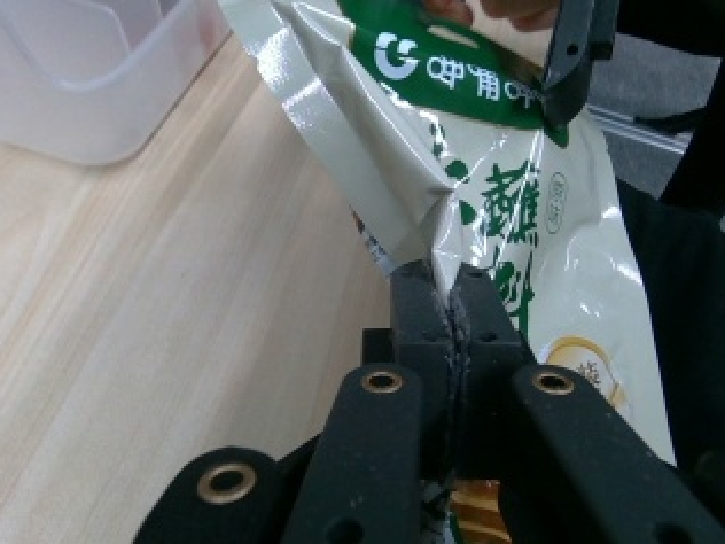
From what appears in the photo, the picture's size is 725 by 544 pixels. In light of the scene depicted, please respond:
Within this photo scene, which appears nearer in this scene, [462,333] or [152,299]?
[462,333]

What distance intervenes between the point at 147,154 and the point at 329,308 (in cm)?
11.4

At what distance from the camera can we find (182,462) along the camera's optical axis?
0.17 meters

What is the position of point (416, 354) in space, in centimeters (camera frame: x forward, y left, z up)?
(8.1, -0.9, -1.3)

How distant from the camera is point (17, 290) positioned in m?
0.19

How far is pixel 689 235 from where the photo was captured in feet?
1.07

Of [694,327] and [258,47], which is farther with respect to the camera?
[694,327]

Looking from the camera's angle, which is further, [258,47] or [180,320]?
[180,320]

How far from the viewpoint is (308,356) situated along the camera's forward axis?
0.632 ft

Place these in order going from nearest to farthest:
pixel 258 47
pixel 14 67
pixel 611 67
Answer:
1. pixel 258 47
2. pixel 14 67
3. pixel 611 67

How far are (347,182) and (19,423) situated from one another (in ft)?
0.46

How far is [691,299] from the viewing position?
0.967 feet

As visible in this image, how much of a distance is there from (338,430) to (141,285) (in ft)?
0.53

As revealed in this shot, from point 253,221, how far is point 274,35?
0.408 feet

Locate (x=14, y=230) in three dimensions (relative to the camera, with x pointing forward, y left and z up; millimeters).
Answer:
(206, 138, 17)

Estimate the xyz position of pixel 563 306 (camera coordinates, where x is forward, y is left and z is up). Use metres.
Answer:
(0.146, -0.061, -0.010)

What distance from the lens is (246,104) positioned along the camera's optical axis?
0.26m

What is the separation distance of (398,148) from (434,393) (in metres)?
0.06

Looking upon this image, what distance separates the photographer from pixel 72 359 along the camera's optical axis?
18.2cm

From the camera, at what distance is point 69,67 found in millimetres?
189

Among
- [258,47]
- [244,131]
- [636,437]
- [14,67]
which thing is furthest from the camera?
[244,131]

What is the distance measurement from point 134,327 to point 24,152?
104mm

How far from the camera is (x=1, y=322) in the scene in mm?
186
